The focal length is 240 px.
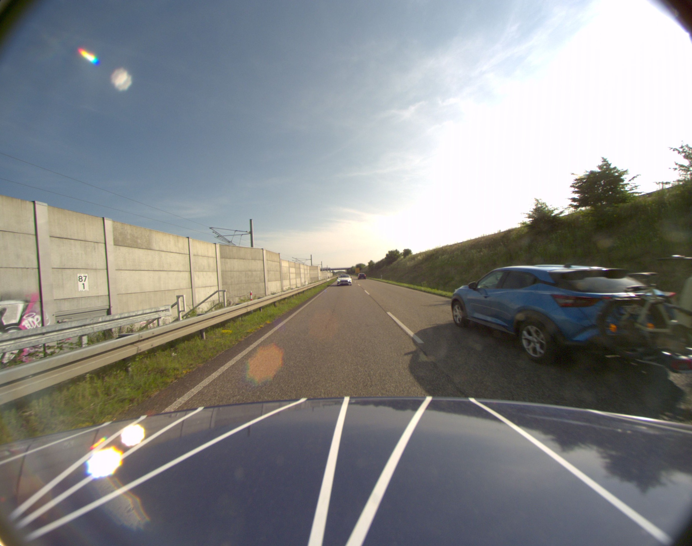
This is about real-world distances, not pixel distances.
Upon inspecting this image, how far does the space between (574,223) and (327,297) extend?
631 inches

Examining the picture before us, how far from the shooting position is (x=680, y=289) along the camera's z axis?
2.29 meters

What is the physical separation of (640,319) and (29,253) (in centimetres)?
1325

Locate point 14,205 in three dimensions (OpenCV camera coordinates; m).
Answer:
(-9.46, -2.01, 6.91)

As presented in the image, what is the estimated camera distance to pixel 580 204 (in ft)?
41.7

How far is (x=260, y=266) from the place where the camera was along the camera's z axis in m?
21.6

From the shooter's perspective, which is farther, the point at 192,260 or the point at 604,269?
the point at 192,260

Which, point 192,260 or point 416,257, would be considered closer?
point 192,260

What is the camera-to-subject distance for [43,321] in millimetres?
7381

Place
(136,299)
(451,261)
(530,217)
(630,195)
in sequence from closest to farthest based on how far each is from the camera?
1. (136,299)
2. (630,195)
3. (530,217)
4. (451,261)

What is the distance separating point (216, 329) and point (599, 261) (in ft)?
49.1

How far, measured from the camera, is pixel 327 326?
7831 mm

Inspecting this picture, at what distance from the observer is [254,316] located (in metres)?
9.49

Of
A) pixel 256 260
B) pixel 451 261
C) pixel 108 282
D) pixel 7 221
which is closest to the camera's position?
pixel 7 221

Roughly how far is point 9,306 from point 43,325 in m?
0.99

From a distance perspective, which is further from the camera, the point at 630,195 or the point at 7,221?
the point at 630,195

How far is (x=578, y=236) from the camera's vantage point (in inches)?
514

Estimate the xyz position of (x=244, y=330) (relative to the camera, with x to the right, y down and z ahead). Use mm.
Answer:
(-3031, 1631, 7167)

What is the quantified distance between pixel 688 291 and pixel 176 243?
1690 centimetres

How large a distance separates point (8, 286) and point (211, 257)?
10.2m

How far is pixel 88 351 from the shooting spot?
5005mm

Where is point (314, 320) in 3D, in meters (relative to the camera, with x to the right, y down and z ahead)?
(-1.23, 1.64, 8.95)

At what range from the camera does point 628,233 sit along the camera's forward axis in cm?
1078
